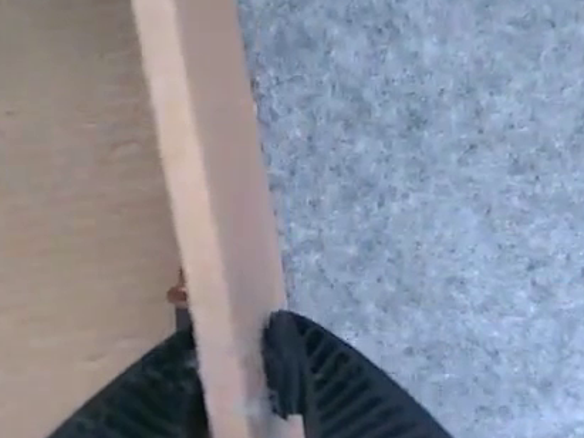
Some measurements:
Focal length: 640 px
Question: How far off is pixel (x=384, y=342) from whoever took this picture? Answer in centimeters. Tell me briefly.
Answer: Maybe 16.4 centimeters.

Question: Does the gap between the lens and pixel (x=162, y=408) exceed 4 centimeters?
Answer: yes

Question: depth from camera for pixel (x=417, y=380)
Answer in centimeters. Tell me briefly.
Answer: Estimated at 16.3 centimeters.

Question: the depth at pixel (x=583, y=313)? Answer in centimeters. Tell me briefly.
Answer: Looks like 15.4 centimeters.

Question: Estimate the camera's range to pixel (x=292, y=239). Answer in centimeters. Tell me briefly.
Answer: Looks like 16.6 centimeters.

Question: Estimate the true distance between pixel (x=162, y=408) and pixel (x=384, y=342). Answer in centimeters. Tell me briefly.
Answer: Somewhere around 8.4 centimeters.

